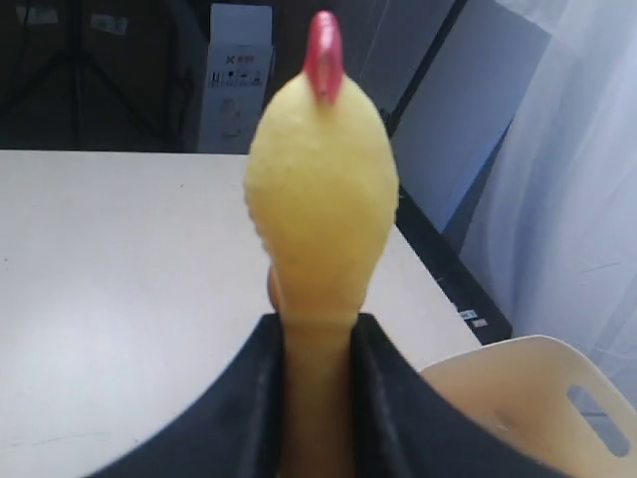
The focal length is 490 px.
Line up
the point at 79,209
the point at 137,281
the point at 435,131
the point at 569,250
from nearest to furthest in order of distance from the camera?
the point at 137,281 < the point at 79,209 < the point at 569,250 < the point at 435,131

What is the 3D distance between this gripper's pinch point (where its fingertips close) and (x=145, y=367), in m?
0.461

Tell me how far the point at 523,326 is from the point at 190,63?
4.012 feet

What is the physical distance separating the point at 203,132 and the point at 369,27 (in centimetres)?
59.0

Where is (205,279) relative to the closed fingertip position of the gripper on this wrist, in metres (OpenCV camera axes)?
(-0.144, 0.048, 0.520)

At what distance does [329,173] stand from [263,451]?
0.163ft

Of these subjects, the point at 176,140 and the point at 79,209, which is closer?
the point at 79,209

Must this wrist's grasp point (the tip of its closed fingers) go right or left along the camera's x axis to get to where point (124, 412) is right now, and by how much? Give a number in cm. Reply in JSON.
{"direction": "left", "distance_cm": 18.7}

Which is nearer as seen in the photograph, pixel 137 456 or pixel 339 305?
pixel 137 456

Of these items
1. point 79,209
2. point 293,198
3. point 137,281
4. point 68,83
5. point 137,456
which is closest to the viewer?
point 137,456

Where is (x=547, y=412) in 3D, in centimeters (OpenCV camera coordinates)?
(26.2, 22.0, 56.2)

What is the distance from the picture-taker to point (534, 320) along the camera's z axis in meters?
0.848

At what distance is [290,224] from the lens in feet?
0.316

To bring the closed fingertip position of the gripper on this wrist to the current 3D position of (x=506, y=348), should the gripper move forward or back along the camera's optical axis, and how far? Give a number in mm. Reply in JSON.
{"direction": "forward", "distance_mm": 388}

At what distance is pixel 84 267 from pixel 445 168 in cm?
79.7

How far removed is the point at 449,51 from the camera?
1.087 m

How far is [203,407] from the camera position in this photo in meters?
0.077

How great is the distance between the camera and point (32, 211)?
0.643 metres

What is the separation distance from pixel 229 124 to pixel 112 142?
0.507 metres

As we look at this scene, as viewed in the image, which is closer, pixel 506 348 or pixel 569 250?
pixel 506 348

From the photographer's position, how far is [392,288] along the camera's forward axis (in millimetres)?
731

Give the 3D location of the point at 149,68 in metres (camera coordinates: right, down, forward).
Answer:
(-0.642, -0.578, 1.902)

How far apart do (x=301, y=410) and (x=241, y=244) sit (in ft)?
2.016

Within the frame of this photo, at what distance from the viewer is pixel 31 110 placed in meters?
1.806

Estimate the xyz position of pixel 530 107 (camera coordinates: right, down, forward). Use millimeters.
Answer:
(379, -198, 879)

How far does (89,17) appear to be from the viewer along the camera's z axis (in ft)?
5.656

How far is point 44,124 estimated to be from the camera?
1768 millimetres
